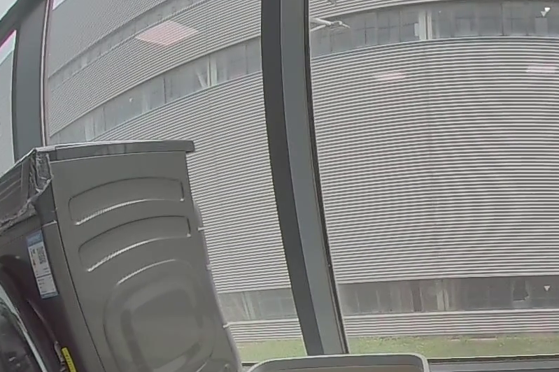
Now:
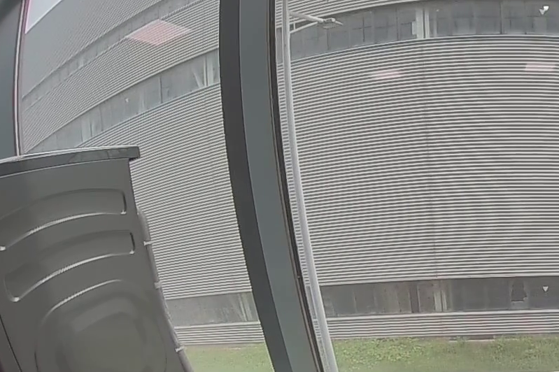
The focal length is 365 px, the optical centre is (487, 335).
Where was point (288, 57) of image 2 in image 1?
[322, 65]
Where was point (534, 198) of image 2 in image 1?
[544, 195]
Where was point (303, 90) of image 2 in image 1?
[336, 95]
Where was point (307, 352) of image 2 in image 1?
[335, 334]
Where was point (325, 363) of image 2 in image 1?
[351, 345]
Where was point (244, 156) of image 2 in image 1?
[285, 153]
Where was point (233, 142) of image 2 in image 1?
[275, 141]
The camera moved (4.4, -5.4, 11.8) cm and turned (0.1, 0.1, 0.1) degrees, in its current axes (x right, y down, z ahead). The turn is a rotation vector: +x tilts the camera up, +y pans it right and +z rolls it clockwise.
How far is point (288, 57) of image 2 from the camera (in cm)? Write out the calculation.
In image 1: (322, 65)
Lens distortion: too large to triangulate
Depth by eye ≈ 77.3 cm
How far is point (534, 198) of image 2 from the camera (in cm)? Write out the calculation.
In image 1: (544, 195)
Lens distortion: too large to triangulate
Depth by eye ≈ 96.4 cm
